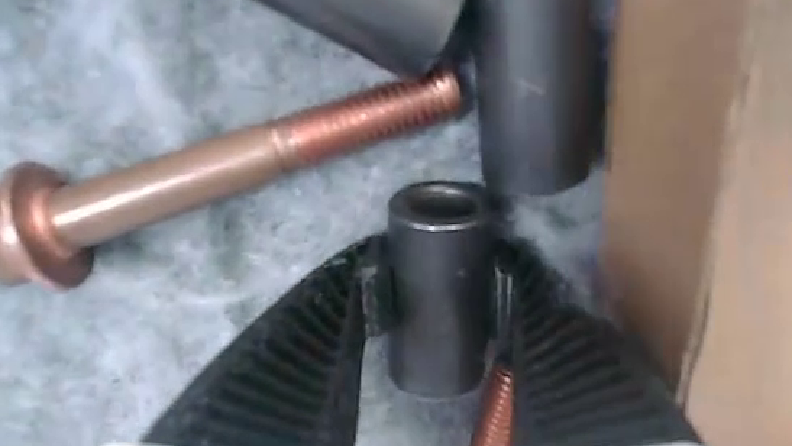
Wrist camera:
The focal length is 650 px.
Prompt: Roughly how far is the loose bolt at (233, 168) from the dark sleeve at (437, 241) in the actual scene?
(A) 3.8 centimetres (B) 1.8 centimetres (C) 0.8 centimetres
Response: (A)

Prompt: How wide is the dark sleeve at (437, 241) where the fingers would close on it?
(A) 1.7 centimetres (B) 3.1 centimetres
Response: (A)

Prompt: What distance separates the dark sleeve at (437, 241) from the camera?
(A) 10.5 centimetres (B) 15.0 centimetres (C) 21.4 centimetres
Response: (A)

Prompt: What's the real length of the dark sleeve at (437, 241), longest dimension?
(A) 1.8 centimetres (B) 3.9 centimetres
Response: (B)

